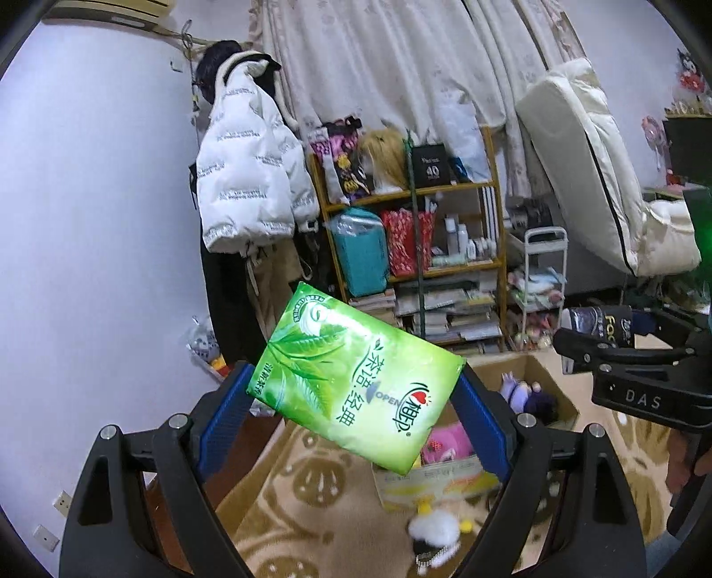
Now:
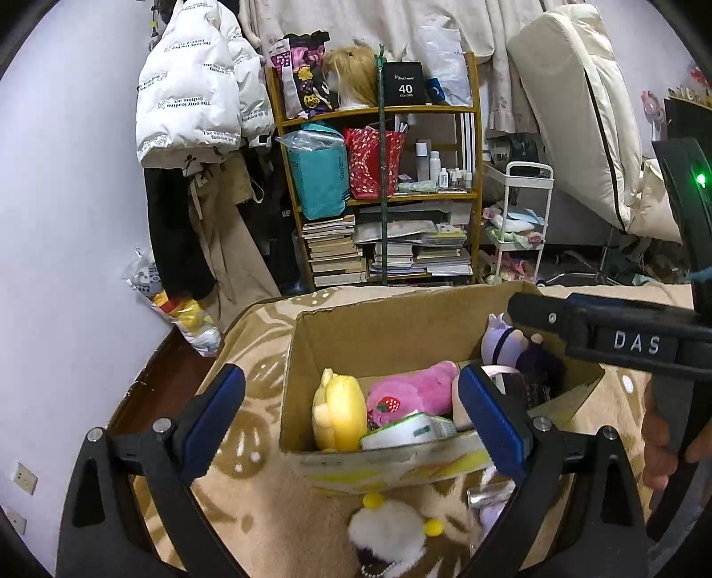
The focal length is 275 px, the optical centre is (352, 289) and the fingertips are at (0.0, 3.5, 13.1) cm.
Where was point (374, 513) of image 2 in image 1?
[426, 517]
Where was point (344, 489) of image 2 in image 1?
[404, 502]
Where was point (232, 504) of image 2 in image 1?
[315, 525]
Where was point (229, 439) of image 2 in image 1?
[311, 479]
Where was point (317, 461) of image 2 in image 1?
[381, 477]
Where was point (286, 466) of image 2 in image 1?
[358, 494]
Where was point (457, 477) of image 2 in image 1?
[483, 494]
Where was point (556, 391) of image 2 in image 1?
[551, 420]
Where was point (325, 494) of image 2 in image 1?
[389, 509]
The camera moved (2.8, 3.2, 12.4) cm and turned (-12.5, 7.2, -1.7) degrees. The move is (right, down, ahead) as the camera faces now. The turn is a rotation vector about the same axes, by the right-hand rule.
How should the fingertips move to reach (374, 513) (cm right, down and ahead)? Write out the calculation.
Match in image 1: (426, 517)
Lens distortion: too large to triangulate
Depth by eye ~ 15.4 cm
Right of the camera ~ 1.7 cm
Down from the camera ~ 16.7 cm
From the fingertips = (right, down, depth) - fingertips = (1.7, 16.7, 15.4) - (0.0, 3.5, 13.1) = (1.7, 13.2, 2.3) cm
Between the fingers? no
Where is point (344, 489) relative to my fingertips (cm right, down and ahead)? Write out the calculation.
Match in image 1: (404, 502)
Lens distortion: too large to triangulate
Depth by eye ~ 18.0 cm
Right of the camera ~ -0.6 cm
Down from the camera ~ 16.3 cm
From the fingertips = (right, down, depth) - fingertips = (-0.6, 16.3, 18.0) - (0.0, 3.5, 13.1) = (-0.6, 12.8, 4.9) cm
Between the fingers? no
